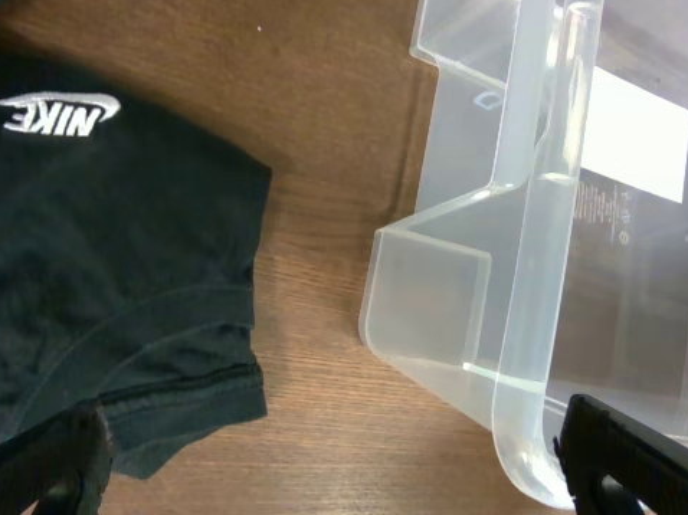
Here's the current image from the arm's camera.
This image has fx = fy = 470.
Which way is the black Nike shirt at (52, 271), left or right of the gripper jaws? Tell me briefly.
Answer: Left, no doubt.
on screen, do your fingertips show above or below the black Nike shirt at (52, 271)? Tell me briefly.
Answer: In the shot, the fingertips are below the black Nike shirt at (52, 271).
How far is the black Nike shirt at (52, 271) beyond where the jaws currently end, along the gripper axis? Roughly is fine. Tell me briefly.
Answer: Something like 8 cm.
